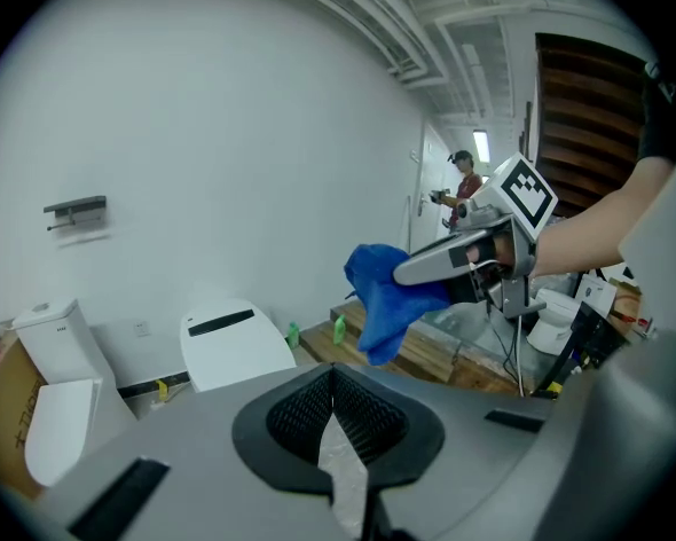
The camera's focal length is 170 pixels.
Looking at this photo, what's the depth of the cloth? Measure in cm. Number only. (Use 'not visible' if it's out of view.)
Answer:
18.8
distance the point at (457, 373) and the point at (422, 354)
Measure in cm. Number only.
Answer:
27.9
